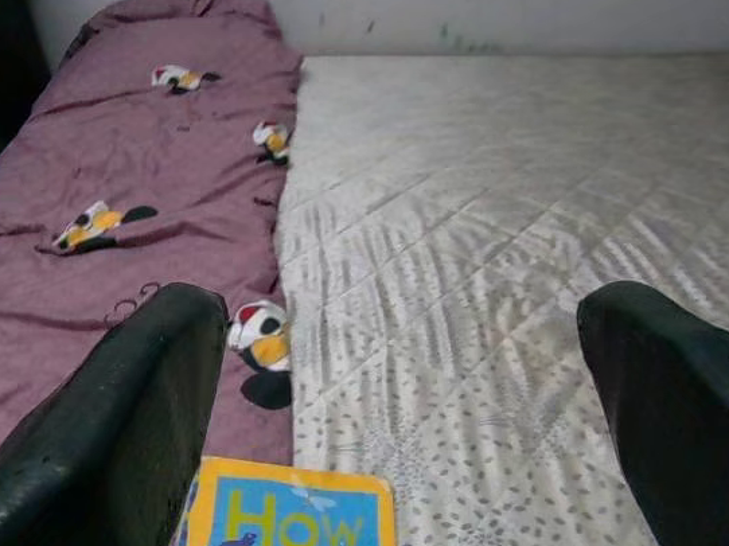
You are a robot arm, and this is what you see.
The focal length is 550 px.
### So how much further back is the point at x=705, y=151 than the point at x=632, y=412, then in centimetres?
88.5

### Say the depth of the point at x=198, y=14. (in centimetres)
119.0

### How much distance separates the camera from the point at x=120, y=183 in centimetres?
79.0

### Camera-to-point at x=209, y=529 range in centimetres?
40.0

